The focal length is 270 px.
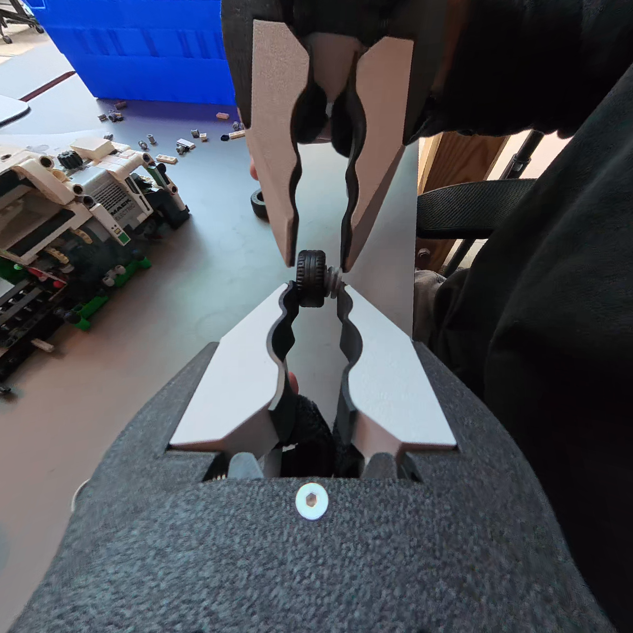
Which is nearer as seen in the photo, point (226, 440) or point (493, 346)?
point (226, 440)

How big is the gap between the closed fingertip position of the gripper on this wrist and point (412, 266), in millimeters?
110

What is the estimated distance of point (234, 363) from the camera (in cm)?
8.6

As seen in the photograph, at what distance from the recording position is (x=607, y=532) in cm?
13.1

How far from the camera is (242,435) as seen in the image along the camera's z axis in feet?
0.21

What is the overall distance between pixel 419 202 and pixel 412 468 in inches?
13.72

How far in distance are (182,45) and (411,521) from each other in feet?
1.64

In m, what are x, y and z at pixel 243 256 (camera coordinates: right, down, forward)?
(-0.064, -0.053, 0.232)

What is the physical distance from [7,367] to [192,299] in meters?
0.12

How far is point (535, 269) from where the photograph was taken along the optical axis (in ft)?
0.63

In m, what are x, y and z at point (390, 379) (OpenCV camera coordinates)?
(0.022, 0.019, 0.081)

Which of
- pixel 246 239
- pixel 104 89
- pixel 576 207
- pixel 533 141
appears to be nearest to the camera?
pixel 576 207

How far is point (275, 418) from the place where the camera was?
0.230 ft

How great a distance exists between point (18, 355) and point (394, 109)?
273mm

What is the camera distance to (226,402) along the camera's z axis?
0.239ft

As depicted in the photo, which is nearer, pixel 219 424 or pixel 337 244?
pixel 219 424

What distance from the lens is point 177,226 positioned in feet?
0.82

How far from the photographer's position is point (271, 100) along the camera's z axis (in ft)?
0.38

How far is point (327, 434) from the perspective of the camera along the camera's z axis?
0.352ft

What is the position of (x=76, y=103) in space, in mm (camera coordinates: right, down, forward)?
(-358, -319, 397)

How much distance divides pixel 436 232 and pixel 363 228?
0.22m

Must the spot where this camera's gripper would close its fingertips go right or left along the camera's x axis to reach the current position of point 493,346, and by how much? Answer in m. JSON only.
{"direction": "right", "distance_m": 0.141}

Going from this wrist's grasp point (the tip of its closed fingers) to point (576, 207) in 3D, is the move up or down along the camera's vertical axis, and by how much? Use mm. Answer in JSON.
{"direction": "up", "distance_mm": 57}

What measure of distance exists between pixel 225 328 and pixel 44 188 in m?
0.13

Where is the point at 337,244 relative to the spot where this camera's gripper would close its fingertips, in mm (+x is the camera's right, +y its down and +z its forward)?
(19, -50, 84)

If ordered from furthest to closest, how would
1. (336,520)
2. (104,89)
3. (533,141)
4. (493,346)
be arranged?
(533,141) → (104,89) → (493,346) → (336,520)

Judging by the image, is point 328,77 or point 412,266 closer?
point 328,77
